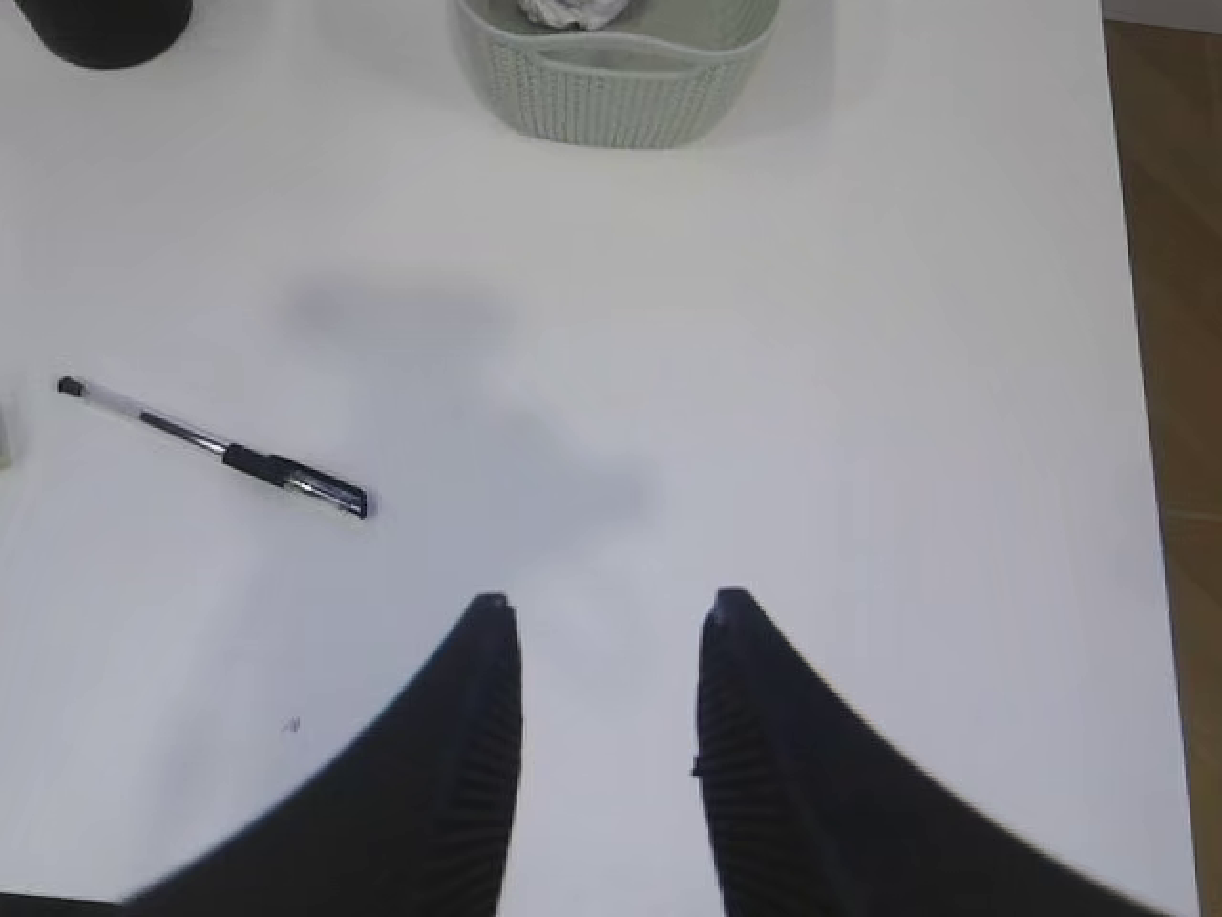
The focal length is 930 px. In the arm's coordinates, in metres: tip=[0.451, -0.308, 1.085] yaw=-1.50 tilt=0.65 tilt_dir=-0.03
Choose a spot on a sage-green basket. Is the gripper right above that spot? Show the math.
Sage-green basket: at (652, 81)
Where the gripper would land: (543, 629)
Gap right in the image: about 0.047 m
Gap up in the image: about 0.238 m
Image right, in the arm's axes = (cos(yaw), sin(yaw)) = (cos(-1.50), sin(-1.50)) = (0.071, -0.997)
Image up, in the arm's axes = (-sin(yaw), cos(yaw)) = (0.997, 0.071)
Move = gap right * image right + gap up * image up = 0.047 * (0.071, -0.997) + 0.238 * (0.997, 0.071) = (0.241, -0.030) m
Goal = tip + move = (0.451, -0.308) + (0.241, -0.030) = (0.692, -0.338) m
Distance to move = sqrt(0.241^2 + (-0.030)^2) = 0.243 m
Lined up (within 0.02 m)? 0.243 >= 0.02, so no
